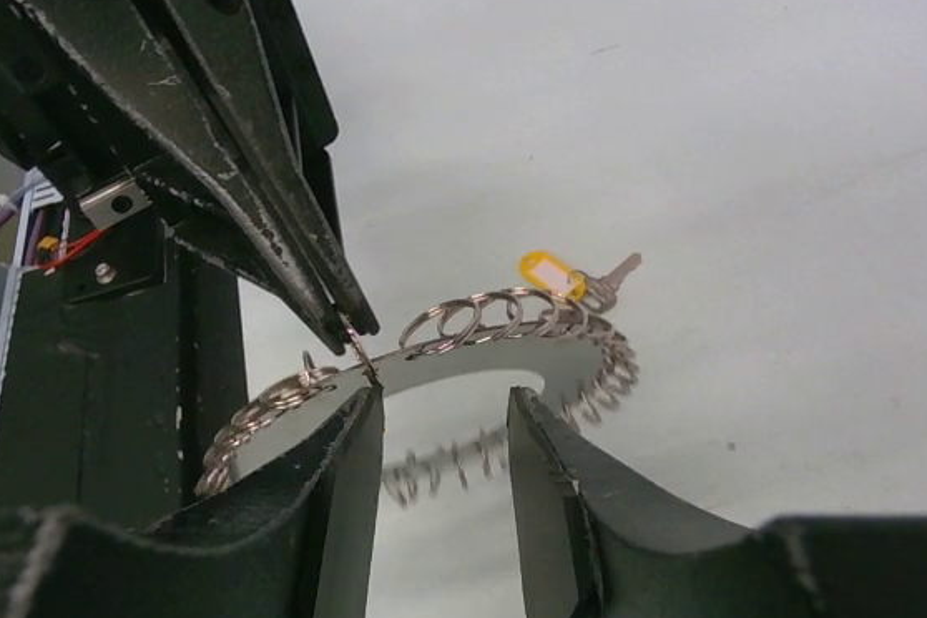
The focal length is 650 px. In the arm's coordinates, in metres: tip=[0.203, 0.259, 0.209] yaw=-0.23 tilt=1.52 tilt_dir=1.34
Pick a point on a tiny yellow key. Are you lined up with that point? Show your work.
Tiny yellow key: at (550, 278)
Going straight down, the gripper lands at: (500, 600)
Offset right in the picture ≈ 0.041 m
Offset up in the picture ≈ 0.182 m
Picture right, in the arm's axes = (cos(yaw), sin(yaw)) = (cos(-0.23), sin(-0.23)) = (0.974, -0.228)
Picture up, in the arm's axes = (-sin(yaw), cos(yaw)) = (0.228, 0.974)
Move = offset right × picture right + offset up × picture up = 0.041 × (0.974, -0.228) + 0.182 × (0.228, 0.974) = (0.081, 0.168) m
Goal = tip + move = (0.203, 0.259) + (0.081, 0.168) = (0.284, 0.427) m
Distance to move = √(0.081² + 0.168²) = 0.187 m
Lined up (within 0.02 m)? 0.187 ≥ 0.02, so no
